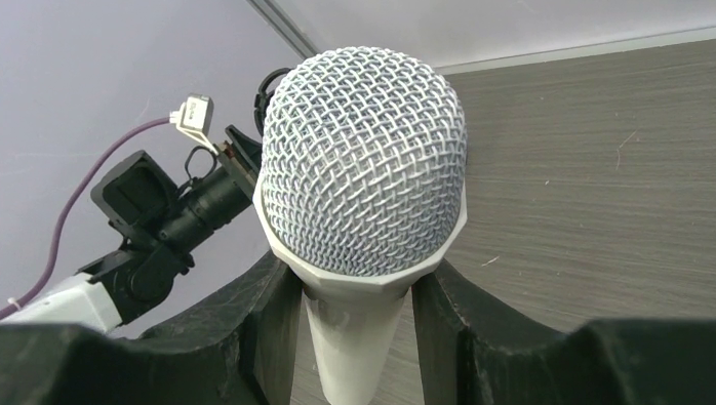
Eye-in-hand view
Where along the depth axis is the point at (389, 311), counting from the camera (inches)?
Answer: around 4.8 in
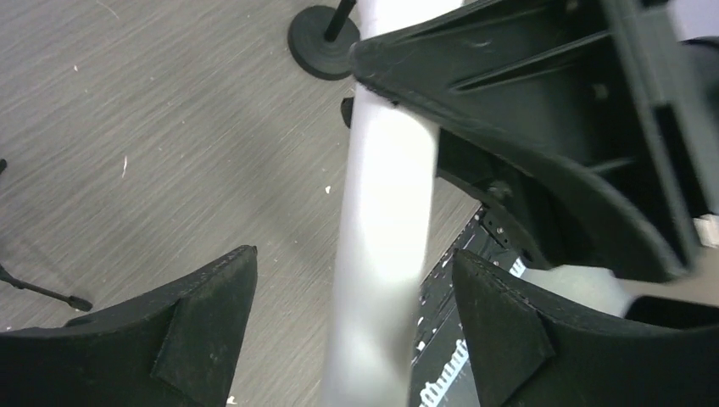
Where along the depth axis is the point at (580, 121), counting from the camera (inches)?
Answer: around 4.8 in
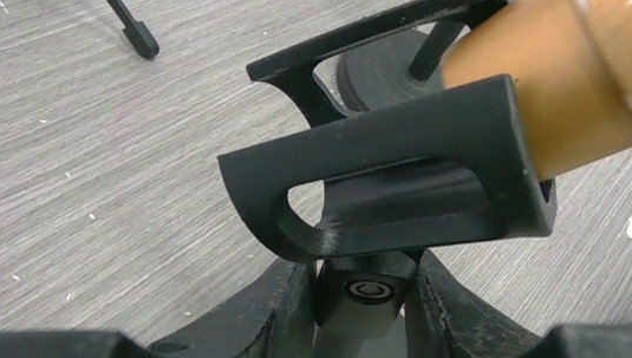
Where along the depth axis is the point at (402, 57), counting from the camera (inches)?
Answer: around 14.6 in
